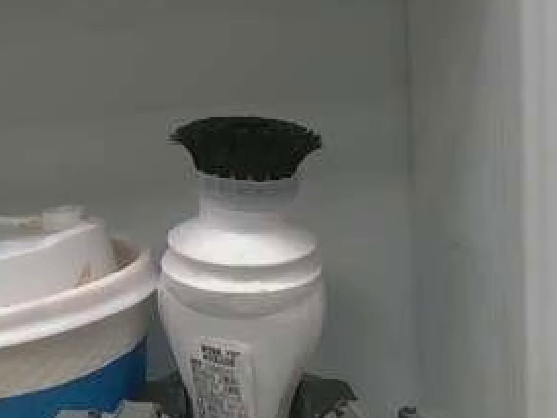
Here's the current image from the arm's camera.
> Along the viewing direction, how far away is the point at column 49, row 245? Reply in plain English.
7.0 inches.
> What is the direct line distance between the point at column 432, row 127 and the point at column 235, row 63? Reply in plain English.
Straight line: 2.7 inches.
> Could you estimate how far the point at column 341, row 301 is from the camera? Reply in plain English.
It's 10.7 inches away.
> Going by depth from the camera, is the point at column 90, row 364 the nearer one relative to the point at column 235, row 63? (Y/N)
Y
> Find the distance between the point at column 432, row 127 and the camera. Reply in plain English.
9.2 inches.
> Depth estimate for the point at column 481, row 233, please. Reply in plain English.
About 7.6 inches from the camera.
